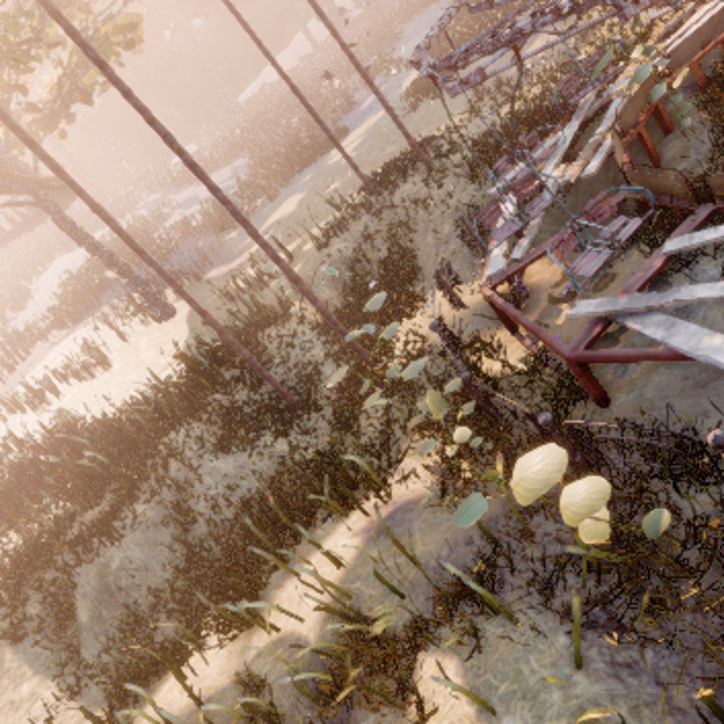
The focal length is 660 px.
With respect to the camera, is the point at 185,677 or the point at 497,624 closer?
the point at 497,624

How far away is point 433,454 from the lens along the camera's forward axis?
10.3 m

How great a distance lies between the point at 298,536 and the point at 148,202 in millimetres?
45021

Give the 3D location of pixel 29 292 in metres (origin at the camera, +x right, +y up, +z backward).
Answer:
(-23.33, 4.74, -47.35)

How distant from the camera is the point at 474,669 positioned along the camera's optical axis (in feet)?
21.5

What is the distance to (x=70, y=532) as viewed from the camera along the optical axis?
14.4m

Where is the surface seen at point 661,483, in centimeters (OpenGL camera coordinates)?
(305, -124, -651)

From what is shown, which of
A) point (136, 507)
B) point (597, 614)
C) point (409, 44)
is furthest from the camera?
point (409, 44)

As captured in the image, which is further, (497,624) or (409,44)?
(409,44)

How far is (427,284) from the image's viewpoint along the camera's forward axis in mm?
15698

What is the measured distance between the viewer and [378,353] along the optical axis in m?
13.8

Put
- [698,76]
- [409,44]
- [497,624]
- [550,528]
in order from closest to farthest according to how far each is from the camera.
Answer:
1. [497,624]
2. [550,528]
3. [698,76]
4. [409,44]

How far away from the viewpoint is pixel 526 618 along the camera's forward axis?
260 inches

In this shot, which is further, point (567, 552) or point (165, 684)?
point (165, 684)

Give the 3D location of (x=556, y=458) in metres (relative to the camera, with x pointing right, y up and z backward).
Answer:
(1.41, -0.71, -4.66)

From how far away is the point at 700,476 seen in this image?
613 centimetres

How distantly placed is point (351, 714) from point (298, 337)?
9573 millimetres

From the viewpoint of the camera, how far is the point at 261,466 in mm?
13536

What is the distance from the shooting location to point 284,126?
4542 centimetres

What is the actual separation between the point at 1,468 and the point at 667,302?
21.3 metres

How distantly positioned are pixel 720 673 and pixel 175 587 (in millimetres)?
10051

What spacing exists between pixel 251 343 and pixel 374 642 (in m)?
9.73

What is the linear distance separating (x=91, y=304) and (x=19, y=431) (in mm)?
11244
